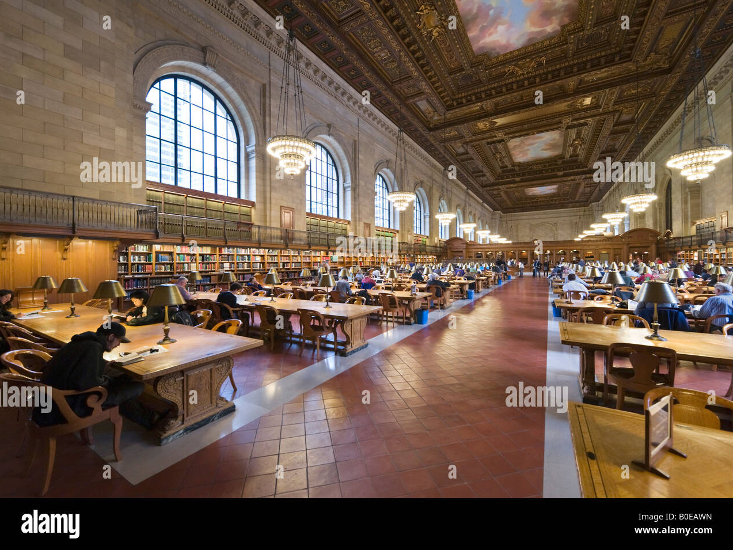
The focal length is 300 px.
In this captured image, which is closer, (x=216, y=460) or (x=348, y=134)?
(x=216, y=460)

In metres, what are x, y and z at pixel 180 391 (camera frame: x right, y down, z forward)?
(-1.70, 1.07, 2.77)

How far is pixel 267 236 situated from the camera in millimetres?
11683

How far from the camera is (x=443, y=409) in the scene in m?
3.24

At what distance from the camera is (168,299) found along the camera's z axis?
2.83 m

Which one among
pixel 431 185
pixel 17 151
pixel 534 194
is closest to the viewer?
pixel 17 151

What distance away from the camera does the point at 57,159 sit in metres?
6.86

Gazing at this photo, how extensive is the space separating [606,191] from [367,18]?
103 ft

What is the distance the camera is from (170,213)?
9356mm

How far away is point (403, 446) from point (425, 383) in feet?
4.68

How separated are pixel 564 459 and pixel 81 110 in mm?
10908

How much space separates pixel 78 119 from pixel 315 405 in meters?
8.86

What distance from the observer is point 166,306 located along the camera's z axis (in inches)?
116

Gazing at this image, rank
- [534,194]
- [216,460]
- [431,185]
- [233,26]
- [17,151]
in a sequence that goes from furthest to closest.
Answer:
[534,194] → [431,185] → [233,26] → [17,151] → [216,460]

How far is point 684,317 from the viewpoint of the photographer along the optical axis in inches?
159

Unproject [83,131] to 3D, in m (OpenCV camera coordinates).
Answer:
(-6.70, -3.40, 7.20)

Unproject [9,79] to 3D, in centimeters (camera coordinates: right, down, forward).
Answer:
(-733, -401, 624)

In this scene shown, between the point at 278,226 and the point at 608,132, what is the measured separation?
1826 cm

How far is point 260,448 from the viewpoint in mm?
2549

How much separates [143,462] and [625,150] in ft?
86.8

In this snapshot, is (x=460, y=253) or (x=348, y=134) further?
(x=460, y=253)

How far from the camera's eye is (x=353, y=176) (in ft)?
55.4
